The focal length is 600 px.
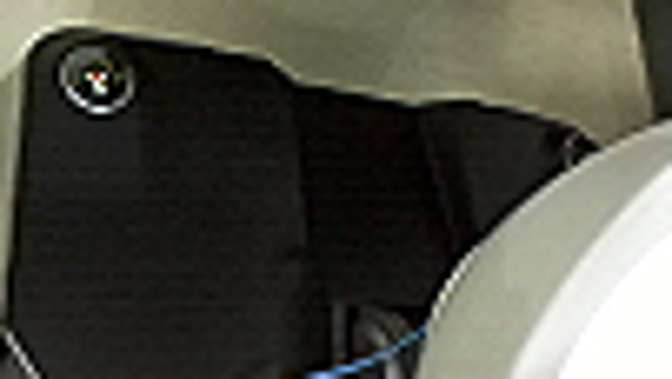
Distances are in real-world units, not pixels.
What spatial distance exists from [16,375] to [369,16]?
789 millimetres

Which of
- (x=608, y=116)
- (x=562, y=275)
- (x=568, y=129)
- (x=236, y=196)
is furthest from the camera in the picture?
(x=608, y=116)

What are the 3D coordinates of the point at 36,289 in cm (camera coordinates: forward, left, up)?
(40.1, 20.3, -6.8)

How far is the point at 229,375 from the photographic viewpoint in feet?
1.395

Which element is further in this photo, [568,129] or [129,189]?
[568,129]

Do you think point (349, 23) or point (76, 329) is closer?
point (76, 329)

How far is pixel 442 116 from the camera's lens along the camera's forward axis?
0.670m

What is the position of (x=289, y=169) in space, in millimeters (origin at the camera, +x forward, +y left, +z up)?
(519, 40, 17)

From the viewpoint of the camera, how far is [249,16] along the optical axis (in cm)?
89.6

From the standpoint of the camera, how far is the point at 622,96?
1258 mm

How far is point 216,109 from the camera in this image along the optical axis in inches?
20.16

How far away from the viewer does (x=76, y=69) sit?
1.504ft

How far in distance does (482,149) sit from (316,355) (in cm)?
32.7

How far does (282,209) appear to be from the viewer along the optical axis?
1.639 feet

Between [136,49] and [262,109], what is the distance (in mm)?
115

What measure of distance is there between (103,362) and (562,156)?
0.547 m

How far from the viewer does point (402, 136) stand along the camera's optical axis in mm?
666

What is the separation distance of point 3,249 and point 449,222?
1.354ft

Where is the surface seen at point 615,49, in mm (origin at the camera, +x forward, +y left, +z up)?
(1283, -581, 291)

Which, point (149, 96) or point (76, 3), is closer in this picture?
point (149, 96)

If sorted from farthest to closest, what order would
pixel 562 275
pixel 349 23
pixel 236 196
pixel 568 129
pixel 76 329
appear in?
1. pixel 349 23
2. pixel 568 129
3. pixel 236 196
4. pixel 76 329
5. pixel 562 275

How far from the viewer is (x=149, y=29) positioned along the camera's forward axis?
0.815 m

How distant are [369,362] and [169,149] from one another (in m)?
0.229
